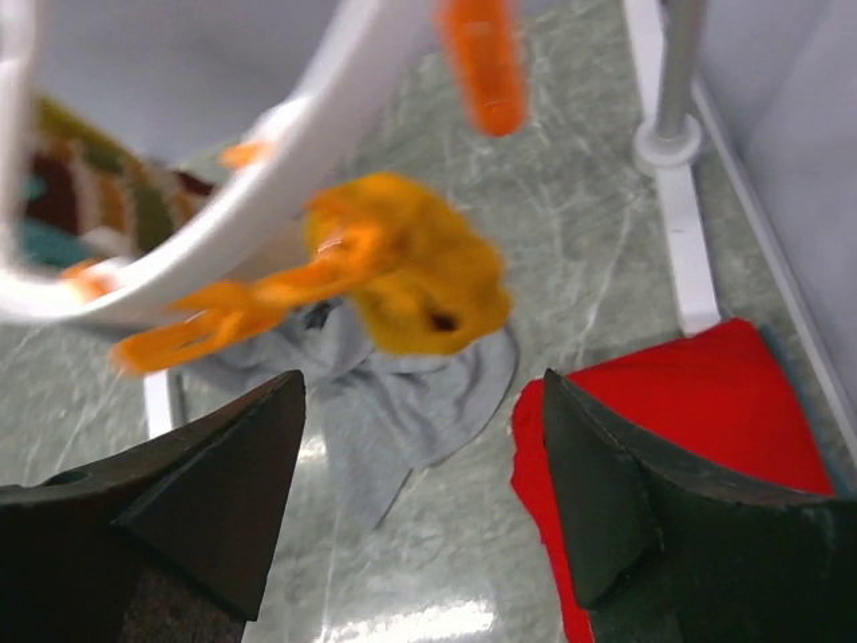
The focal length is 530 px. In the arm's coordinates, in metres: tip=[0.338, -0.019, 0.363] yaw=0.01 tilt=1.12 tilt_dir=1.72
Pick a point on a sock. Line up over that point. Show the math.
Sock: pixel (413, 413)
Going straight down, the gripper lands at: (542, 423)
Offset right in the image ≈ -0.119 m
Offset up in the image ≈ 0.010 m
Image right, in the arm's axes = (cos(yaw), sin(yaw)) = (cos(0.01), sin(0.01)) = (1.000, 0.010)
Image up, in the arm's axes = (-sin(yaw), cos(yaw)) = (-0.010, 1.000)
Move = offset right * image right + offset up * image up = -0.119 * (1.000, 0.010) + 0.010 * (-0.010, 1.000) = (-0.119, 0.009) m
New position = tip + move = (0.338, -0.019) + (-0.119, 0.009) = (0.219, -0.010) m
Distance to move = sqrt((-0.119)^2 + 0.009^2) = 0.119 m
Lined up before the move (within 0.02 m)? 0.119 >= 0.02, so no
